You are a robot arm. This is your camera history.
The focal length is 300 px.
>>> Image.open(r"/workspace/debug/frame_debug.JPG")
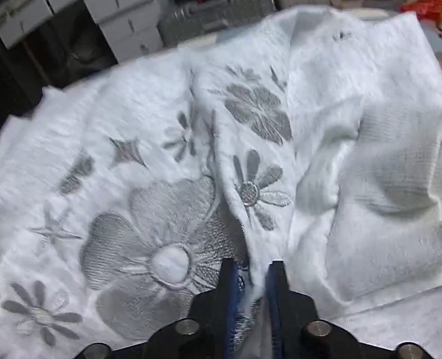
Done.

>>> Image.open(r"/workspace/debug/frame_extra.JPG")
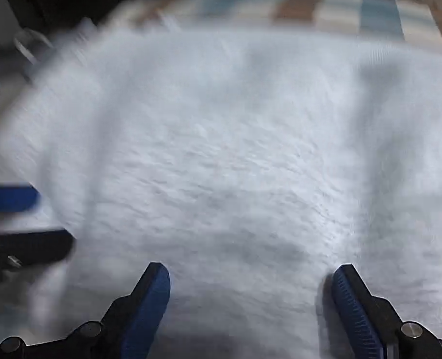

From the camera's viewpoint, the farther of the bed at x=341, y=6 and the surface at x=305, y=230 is the bed at x=341, y=6.
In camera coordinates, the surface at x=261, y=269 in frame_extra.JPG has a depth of 12.2 cm.
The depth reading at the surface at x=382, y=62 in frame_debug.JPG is 19.0 cm.
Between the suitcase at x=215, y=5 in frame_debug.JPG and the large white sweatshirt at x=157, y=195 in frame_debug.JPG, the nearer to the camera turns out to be the large white sweatshirt.
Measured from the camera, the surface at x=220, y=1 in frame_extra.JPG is 44.3 cm away.
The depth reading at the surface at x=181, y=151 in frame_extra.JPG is 16.6 cm.
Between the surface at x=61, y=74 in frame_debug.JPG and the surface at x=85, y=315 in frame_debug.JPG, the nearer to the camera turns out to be the surface at x=85, y=315 in frame_debug.JPG.
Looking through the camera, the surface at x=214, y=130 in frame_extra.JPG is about 16.9 cm away.
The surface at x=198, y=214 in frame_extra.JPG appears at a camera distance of 14.2 cm.
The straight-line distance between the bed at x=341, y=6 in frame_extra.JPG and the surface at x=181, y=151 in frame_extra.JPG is 37.9 cm.
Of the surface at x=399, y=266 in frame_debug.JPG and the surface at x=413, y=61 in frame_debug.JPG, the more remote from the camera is the surface at x=413, y=61 in frame_debug.JPG.
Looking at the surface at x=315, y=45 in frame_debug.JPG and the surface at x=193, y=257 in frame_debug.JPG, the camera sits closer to the surface at x=193, y=257 in frame_debug.JPG.
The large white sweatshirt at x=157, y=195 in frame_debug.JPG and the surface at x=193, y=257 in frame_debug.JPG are 4.9 cm apart.
